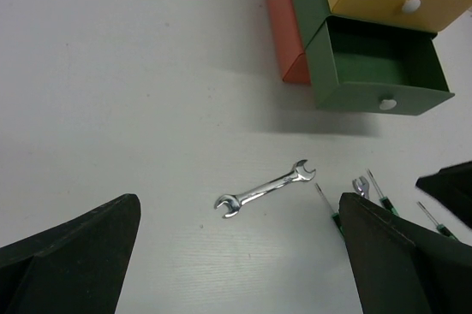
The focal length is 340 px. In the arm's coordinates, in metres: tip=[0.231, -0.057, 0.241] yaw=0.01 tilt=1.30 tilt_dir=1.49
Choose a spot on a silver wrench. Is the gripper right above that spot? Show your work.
Silver wrench: at (299, 174)
Going straight down, the gripper lands at: (174, 262)
Error right in the picture ~ 0.159 m
Error up in the picture ~ 0.122 m
Picture right, in the arm's axes = (cos(yaw), sin(yaw)) = (cos(0.01), sin(0.01)) = (1.000, 0.010)
Picture up, in the arm's axes = (-sin(yaw), cos(yaw)) = (-0.010, 1.000)
Move = error right * picture right + error up * picture up = 0.159 * (1.000, 0.010) + 0.122 * (-0.010, 1.000) = (0.158, 0.124) m
Target = tip + move = (0.231, -0.057) + (0.158, 0.124) = (0.389, 0.067) m
Distance to move = sqrt(0.158**2 + 0.124**2) = 0.201 m
Lined up (within 0.02 m)? 0.201 >= 0.02, so no
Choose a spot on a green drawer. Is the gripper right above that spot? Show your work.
Green drawer: at (370, 68)
Going straight down, the gripper lands at: (174, 262)
Error right in the picture ~ 0.247 m
Error up in the picture ~ 0.271 m
Picture right, in the arm's axes = (cos(yaw), sin(yaw)) = (cos(0.01), sin(0.01)) = (1.000, 0.010)
Picture up, in the arm's axes = (-sin(yaw), cos(yaw)) = (-0.010, 1.000)
Move = error right * picture right + error up * picture up = 0.247 * (1.000, 0.010) + 0.271 * (-0.010, 1.000) = (0.244, 0.273) m
Target = tip + move = (0.231, -0.057) + (0.244, 0.273) = (0.475, 0.216) m
Distance to move = sqrt(0.244**2 + 0.273**2) = 0.366 m
Lined up (within 0.02 m)? 0.366 >= 0.02, so no
